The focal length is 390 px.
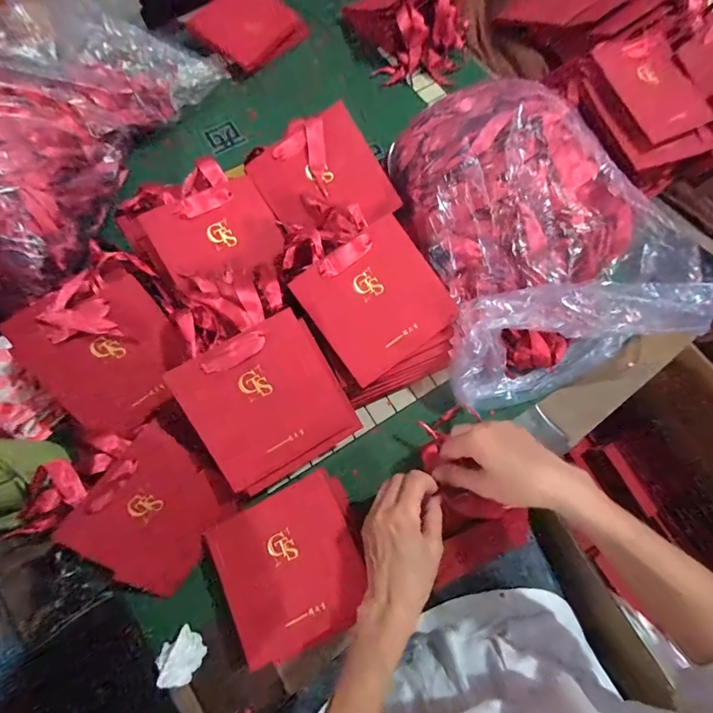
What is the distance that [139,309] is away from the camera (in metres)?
0.44

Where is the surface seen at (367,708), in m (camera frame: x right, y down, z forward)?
(0.009, 0.275, 0.307)

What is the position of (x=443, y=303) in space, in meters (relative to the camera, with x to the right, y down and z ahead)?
(0.094, -0.058, 0.423)

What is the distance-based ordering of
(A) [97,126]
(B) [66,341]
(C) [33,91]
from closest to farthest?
(B) [66,341], (C) [33,91], (A) [97,126]

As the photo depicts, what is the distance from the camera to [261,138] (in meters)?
0.64

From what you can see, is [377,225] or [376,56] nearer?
[377,225]

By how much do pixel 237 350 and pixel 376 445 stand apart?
210mm

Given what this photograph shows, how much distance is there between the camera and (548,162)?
1.425 ft

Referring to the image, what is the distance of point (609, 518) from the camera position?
0.32m

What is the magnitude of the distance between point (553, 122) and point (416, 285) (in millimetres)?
232

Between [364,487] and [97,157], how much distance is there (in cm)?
59.0

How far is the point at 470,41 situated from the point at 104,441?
2.710 feet

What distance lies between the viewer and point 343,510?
17.20 inches

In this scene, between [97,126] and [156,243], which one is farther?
[97,126]

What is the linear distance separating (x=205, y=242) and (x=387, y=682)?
1.505ft

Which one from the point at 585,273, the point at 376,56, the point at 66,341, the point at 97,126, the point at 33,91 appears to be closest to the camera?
the point at 66,341

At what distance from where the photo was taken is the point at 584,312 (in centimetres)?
38.9

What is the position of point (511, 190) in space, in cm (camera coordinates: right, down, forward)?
(17.3, -18.5, 43.8)

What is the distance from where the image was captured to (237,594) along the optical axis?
0.39 meters

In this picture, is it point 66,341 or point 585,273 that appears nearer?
point 66,341

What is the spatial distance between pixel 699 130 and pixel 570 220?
0.27 meters

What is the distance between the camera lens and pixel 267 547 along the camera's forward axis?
1.344ft

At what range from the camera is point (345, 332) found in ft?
1.40
